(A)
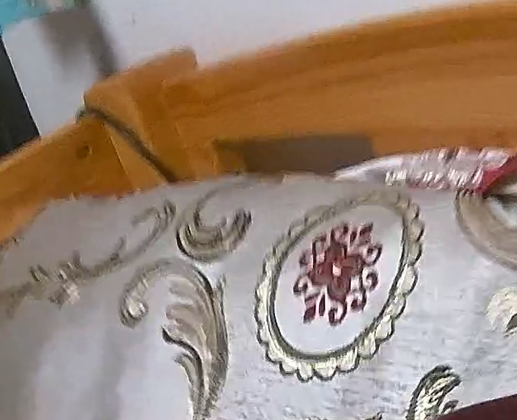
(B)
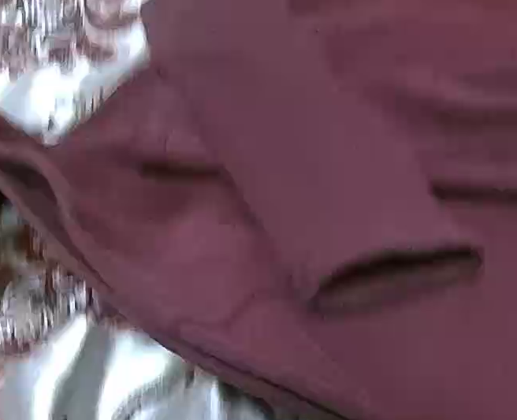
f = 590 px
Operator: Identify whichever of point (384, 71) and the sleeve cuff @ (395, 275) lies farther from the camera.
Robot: Point (384, 71)
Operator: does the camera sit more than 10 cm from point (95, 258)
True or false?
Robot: True
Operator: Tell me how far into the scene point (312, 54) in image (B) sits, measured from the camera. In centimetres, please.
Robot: 36.5 cm
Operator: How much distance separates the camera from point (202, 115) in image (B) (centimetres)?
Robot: 33.7 cm
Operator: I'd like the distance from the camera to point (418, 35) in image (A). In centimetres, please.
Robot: 24.6 cm
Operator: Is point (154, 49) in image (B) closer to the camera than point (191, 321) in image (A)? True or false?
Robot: False
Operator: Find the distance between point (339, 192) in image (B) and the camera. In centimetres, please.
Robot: 26.6 cm
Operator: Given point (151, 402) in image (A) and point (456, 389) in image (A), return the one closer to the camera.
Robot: Point (456, 389) in image (A)
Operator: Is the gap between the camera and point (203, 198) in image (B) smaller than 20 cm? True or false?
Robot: False
